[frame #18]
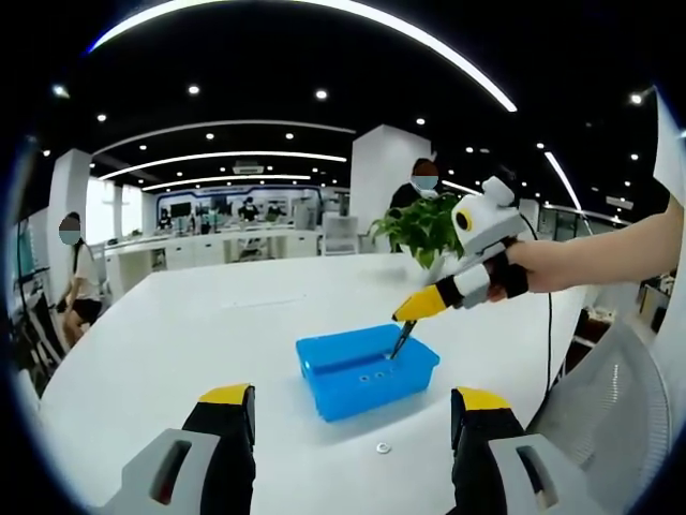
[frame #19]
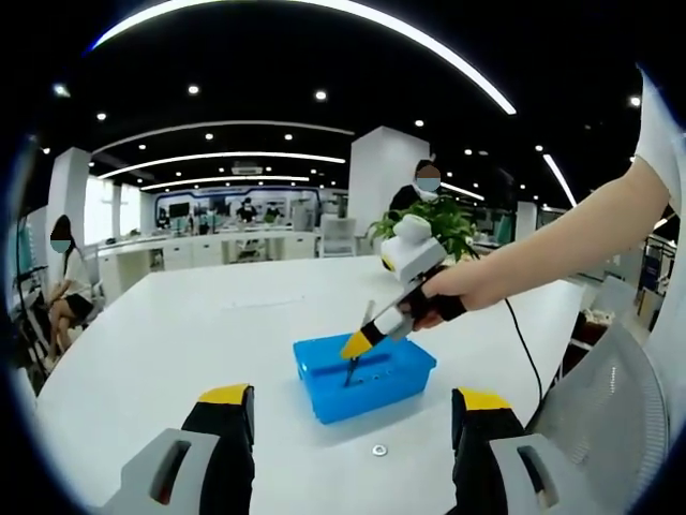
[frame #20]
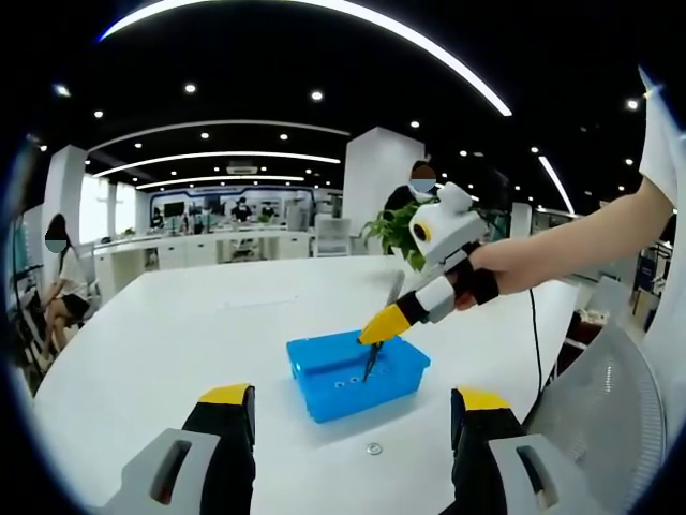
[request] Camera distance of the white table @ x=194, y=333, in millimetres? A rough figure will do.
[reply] 372
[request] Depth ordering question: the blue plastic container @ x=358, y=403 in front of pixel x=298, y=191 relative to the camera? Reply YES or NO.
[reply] YES
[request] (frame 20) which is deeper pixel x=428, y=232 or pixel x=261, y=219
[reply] pixel x=261, y=219
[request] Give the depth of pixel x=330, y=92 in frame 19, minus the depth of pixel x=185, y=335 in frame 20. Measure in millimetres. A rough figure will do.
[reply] 1869
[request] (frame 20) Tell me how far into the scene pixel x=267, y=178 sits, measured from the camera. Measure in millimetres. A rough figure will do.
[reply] 4573
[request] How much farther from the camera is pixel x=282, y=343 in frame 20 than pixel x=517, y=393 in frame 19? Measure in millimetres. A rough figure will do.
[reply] 136
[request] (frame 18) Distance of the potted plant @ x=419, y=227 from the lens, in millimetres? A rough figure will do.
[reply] 724
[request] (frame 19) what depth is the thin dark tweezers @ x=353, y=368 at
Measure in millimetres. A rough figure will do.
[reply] 320
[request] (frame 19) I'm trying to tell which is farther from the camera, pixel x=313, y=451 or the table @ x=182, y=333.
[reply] table @ x=182, y=333
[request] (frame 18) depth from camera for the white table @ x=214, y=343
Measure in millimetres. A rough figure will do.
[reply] 352
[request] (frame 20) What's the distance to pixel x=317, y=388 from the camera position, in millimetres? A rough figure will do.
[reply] 279
